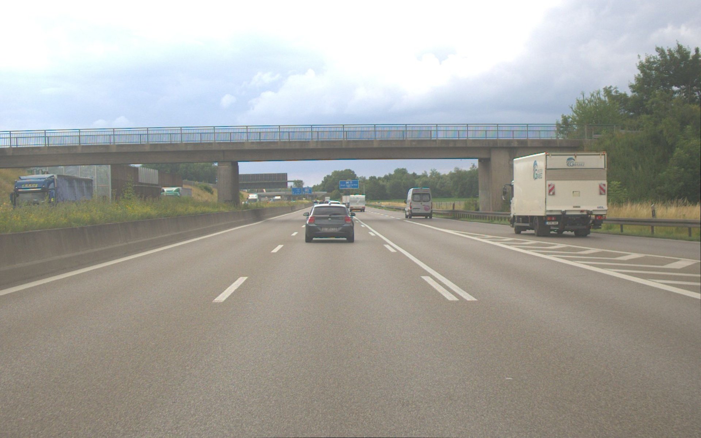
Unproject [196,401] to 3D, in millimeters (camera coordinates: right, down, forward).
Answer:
(-1146, 1408, 9478)

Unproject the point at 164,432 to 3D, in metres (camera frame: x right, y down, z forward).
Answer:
(-1.21, 1.43, 8.27)

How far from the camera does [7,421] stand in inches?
338

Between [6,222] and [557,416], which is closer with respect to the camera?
[557,416]

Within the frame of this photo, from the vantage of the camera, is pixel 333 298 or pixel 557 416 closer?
pixel 557 416

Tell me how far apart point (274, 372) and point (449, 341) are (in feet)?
10.0

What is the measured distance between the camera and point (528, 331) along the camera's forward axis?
1451 centimetres

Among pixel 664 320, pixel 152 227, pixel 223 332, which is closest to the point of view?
pixel 223 332

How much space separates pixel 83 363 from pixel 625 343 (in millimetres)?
5753

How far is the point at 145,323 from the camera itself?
15.7 metres

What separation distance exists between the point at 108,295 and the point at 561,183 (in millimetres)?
32050

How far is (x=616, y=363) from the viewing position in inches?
461

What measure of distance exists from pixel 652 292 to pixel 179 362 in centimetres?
1117

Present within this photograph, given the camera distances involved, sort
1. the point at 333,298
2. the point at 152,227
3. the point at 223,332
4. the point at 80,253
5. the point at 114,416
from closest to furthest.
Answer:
1. the point at 114,416
2. the point at 223,332
3. the point at 333,298
4. the point at 80,253
5. the point at 152,227

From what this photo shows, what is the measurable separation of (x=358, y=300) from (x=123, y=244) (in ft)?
54.6

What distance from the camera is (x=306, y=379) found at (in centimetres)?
1072

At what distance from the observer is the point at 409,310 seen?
1710 centimetres

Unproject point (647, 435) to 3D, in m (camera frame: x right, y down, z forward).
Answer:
(1.94, 1.43, 8.13)

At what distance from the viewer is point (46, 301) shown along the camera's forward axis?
61.6 ft

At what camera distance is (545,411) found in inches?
358

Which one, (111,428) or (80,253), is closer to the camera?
(111,428)

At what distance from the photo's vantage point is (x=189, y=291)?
21101 mm

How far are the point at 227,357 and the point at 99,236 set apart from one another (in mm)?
19666
